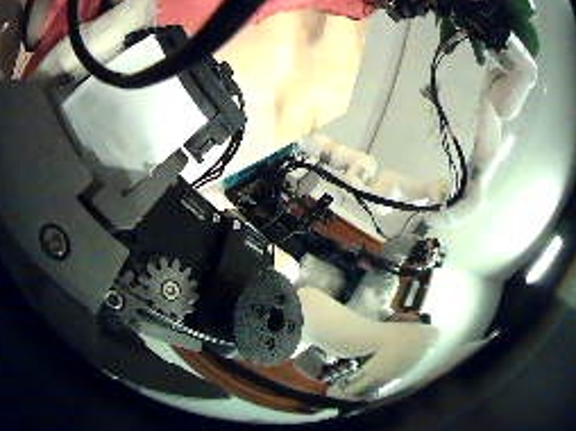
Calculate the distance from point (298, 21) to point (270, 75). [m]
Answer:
0.149 m.
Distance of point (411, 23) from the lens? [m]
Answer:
0.450 m.
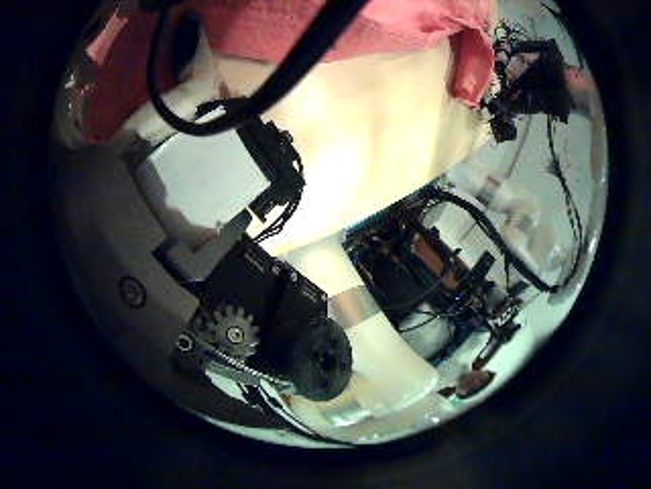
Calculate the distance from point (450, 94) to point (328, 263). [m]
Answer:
0.288 m.
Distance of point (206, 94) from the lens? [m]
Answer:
0.071 m.
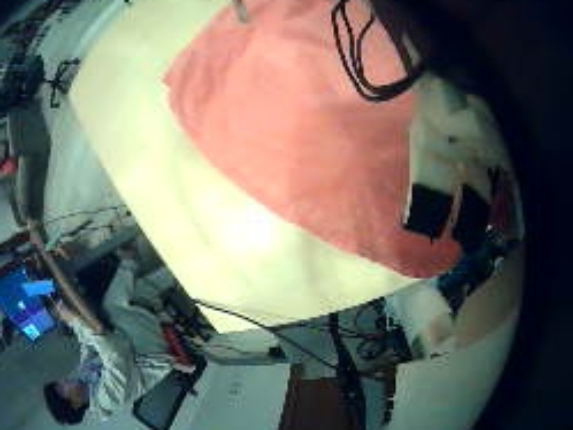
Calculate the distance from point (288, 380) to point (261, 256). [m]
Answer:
1.583 m.
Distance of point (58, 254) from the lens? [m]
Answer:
0.816 m.
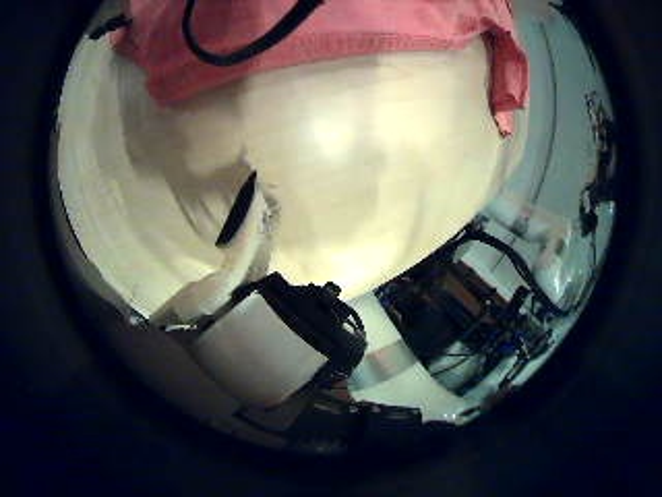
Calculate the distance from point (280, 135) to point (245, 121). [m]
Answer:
0.018 m.
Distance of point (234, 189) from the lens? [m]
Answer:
0.071 m.
